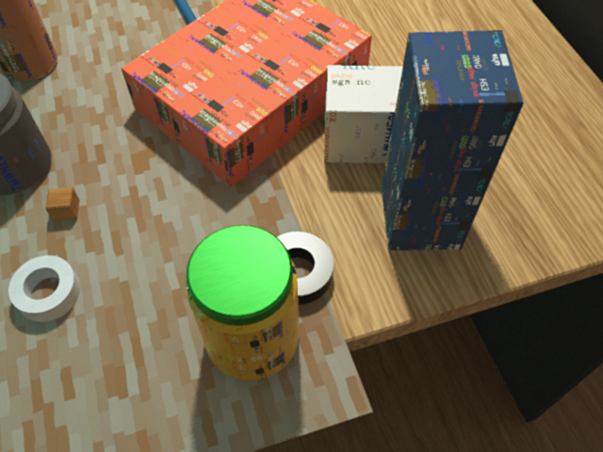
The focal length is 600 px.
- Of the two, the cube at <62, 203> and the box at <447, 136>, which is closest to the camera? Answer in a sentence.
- Checking the cube at <62, 203> against the box at <447, 136>, the one with less depth is the box.
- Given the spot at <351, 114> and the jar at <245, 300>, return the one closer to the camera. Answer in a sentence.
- When the spot at <351, 114> and the jar at <245, 300> are compared by distance to the camera, the closer is the jar at <245, 300>.
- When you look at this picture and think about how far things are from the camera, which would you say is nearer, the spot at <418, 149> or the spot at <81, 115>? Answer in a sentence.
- Comparing how far the spot at <418, 149> and the spot at <81, 115> are from the camera, the nearer is the spot at <418, 149>.
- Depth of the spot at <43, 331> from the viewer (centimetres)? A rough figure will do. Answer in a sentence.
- Seen from the camera, the spot at <43, 331> lies at a depth of 52 cm.
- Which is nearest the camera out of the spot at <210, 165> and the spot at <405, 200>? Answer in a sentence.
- Weighing the spot at <210, 165> against the spot at <405, 200> for camera distance, the nearer is the spot at <405, 200>.
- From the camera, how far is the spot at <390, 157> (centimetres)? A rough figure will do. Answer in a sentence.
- Looking through the camera, the spot at <390, 157> is about 54 cm away.
